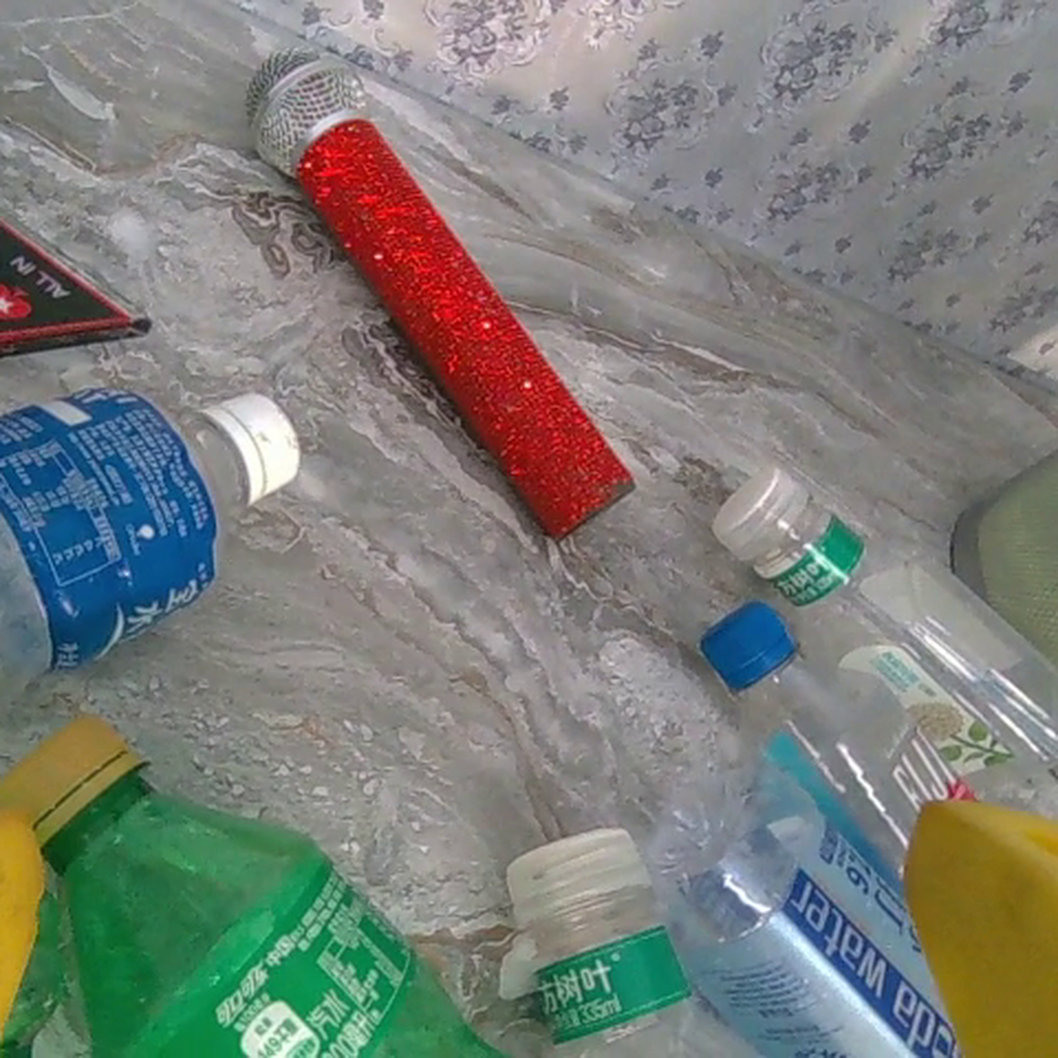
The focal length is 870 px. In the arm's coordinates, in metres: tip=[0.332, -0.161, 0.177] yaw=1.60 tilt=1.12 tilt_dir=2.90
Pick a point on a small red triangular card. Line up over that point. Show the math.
Small red triangular card: at (23, 298)
Going straight down, the gripper lands at: (213, 971)
Gap right in the picture ~ -0.083 m
Gap up in the picture ~ 0.194 m
Picture right, in the arm's axes = (cos(yaw), sin(yaw)) = (cos(1.60), sin(1.60)) = (-0.029, 1.000)
Picture up, in the arm's axes = (-sin(yaw), cos(yaw)) = (-1.000, -0.029)
Move = gap right * picture right + gap up * picture up = -0.083 * (-0.029, 1.000) + 0.194 * (-1.000, -0.029) = (-0.192, -0.089) m
Target = tip + move = (0.332, -0.161) + (-0.192, -0.089) = (0.140, -0.250) m
Distance to move = sqrt((-0.192)**2 + (-0.089)**2) = 0.212 m
Lined up before the move (within 0.02 m)? 0.212 >= 0.02, so no
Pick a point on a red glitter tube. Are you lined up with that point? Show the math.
Red glitter tube: at (457, 320)
Going straight down, the gripper lands at: (213, 971)
Gap right in the picture ~ 0.060 m
Gap up in the picture ~ 0.230 m
Picture right, in the arm's axes = (cos(yaw), sin(yaw)) = (cos(1.60), sin(1.60)) = (-0.029, 1.000)
Picture up, in the arm's axes = (-sin(yaw), cos(yaw)) = (-1.000, -0.029)
Move = gap right * picture right + gap up * picture up = 0.060 * (-0.029, 1.000) + 0.230 * (-1.000, -0.029) = (-0.232, 0.053) m
Target = tip + move = (0.332, -0.161) + (-0.232, 0.053) = (0.100, -0.108) m
Distance to move = sqrt((-0.232)**2 + 0.053**2) = 0.238 m
Lined up (within 0.02 m)? 0.238 >= 0.02, so no
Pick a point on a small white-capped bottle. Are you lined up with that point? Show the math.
Small white-capped bottle: at (600, 937)
Going straight down, the gripper lands at: (213, 971)
Gap right in the picture ~ 0.107 m
Gap up in the picture ~ 0.017 m
Picture right, in the arm's axes = (cos(yaw), sin(yaw)) = (cos(1.60), sin(1.60)) = (-0.029, 1.000)
Picture up, in the arm's axes = (-sin(yaw), cos(yaw)) = (-1.000, -0.029)
Move = gap right * picture right + gap up * picture up = 0.107 * (-0.029, 1.000) + 0.017 * (-1.000, -0.029) = (-0.020, 0.107) m
Target = tip + move = (0.332, -0.161) + (-0.020, 0.107) = (0.312, -0.054) m
Distance to move = sqrt((-0.020)**2 + 0.107**2) = 0.109 m
Lined up (within 0.02 m)? 0.109 >= 0.02, so no
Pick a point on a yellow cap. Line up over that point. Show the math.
Yellow cap: at (73, 774)
Going straight down, the gripper lands at: (213, 971)
Gap right in the picture ~ -0.033 m
Gap up in the picture ~ 0.037 m
Picture right, in the arm's axes = (cos(yaw), sin(yaw)) = (cos(1.60), sin(1.60)) = (-0.029, 1.000)
Picture up, in the arm's axes = (-sin(yaw), cos(yaw)) = (-1.000, -0.029)
Move = gap right * picture right + gap up * picture up = -0.033 * (-0.029, 1.000) + 0.037 * (-1.000, -0.029) = (-0.036, -0.034) m
Target = tip + move = (0.332, -0.161) + (-0.036, -0.034) = (0.296, -0.195) m
Distance to move = sqrt((-0.036)**2 + (-0.034)**2) = 0.050 m
Lined up before the move (within 0.02 m)? 0.050 >= 0.02, so no
